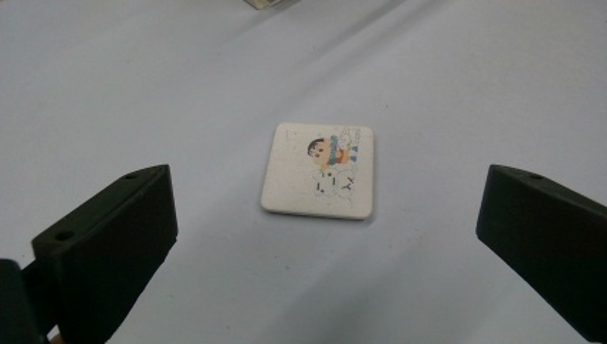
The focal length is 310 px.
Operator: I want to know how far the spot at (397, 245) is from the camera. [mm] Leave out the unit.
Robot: 155
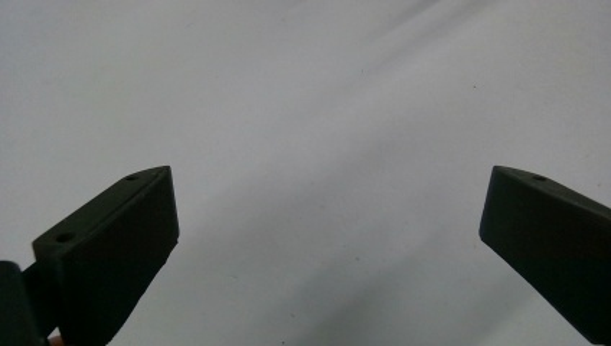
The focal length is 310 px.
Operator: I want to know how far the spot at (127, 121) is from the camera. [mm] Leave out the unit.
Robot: 198
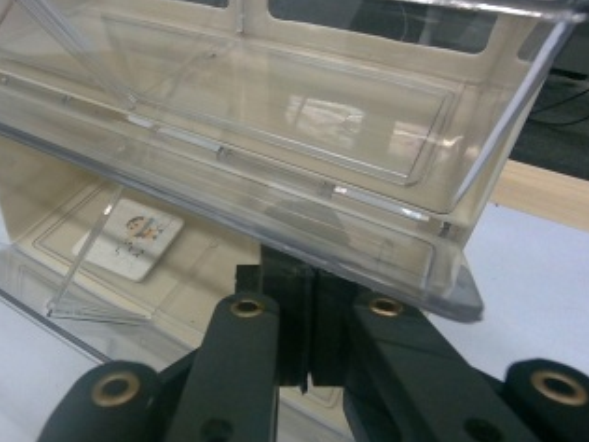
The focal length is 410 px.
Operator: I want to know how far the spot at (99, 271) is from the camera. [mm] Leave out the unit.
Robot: 265
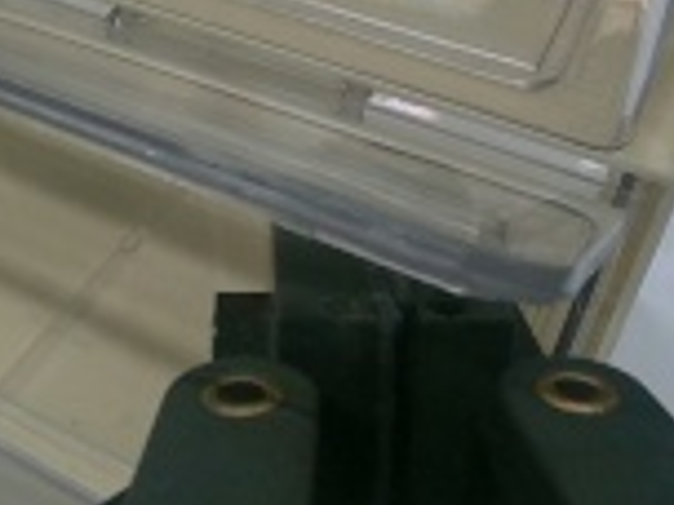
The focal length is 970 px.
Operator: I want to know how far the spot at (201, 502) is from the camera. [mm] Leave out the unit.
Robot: 62
